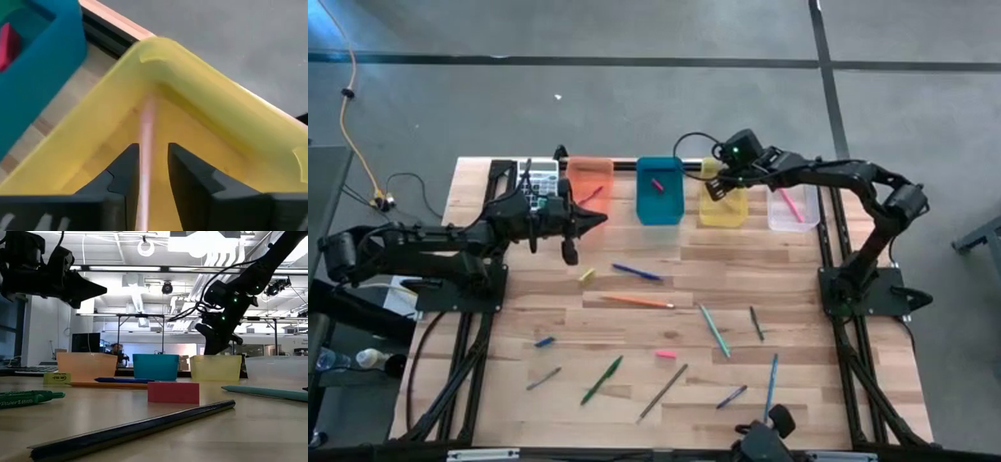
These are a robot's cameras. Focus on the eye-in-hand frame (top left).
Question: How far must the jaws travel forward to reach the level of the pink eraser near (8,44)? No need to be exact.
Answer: Approximately 4 inches.

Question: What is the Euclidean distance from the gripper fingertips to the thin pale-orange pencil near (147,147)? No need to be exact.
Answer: Approximately 3 inches.

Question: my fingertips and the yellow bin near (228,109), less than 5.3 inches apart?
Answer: Yes

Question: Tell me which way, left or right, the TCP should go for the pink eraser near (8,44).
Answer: My answer: left.

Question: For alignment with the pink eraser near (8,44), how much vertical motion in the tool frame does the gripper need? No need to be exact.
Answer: About 2 inches up.

